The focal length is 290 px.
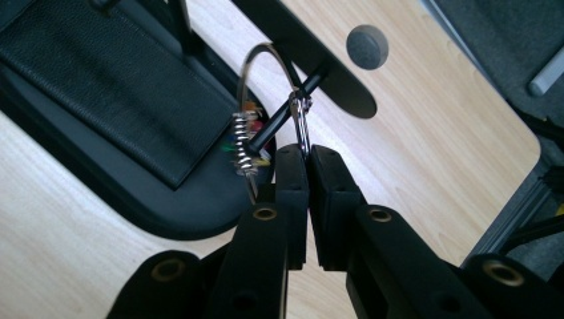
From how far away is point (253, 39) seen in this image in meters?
0.29

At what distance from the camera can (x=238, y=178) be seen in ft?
0.92

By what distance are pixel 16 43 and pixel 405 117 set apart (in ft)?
1.24

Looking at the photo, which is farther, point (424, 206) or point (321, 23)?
point (424, 206)

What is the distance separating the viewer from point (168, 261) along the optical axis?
0.06m

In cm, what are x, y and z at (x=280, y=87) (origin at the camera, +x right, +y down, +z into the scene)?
(-0.2, -7.4, 29.5)

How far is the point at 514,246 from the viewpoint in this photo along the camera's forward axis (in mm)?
1091

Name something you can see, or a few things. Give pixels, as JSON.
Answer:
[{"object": "keyring", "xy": [266, 100]}]

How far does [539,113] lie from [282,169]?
4.807 feet

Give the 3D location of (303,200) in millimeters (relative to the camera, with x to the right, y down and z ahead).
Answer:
(6, 11, 80)

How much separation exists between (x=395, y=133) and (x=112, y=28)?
0.30 metres

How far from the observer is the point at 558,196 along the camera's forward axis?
1.15 m

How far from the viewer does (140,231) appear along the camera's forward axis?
0.878ft

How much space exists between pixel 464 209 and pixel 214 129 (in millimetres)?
298

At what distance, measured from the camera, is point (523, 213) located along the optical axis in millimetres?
1127

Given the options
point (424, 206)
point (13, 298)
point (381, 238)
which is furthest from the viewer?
point (424, 206)

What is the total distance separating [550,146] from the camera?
3.757ft

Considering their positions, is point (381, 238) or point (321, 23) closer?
point (381, 238)
